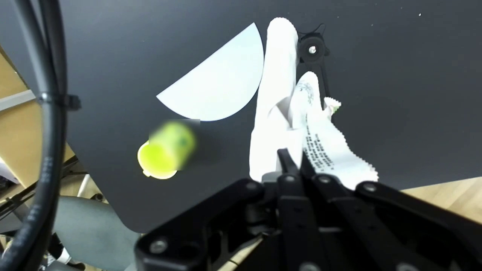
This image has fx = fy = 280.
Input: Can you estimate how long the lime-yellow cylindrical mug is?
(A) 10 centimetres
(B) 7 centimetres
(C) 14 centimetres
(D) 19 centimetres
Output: C
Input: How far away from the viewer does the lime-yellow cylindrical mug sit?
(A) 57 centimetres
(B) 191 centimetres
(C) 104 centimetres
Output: A
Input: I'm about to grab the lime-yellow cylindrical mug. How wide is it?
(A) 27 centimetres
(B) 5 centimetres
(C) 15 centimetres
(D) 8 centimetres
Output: D
